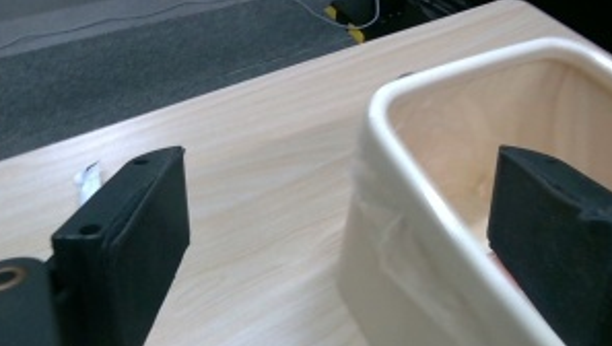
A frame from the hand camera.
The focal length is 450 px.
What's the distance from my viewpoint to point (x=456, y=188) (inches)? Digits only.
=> 12.6
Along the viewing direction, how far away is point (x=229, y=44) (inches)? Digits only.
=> 59.4
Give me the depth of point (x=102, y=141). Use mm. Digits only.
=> 360
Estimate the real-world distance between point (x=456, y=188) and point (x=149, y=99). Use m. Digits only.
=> 1.156
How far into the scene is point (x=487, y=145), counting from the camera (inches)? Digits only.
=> 11.5
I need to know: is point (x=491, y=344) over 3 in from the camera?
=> yes
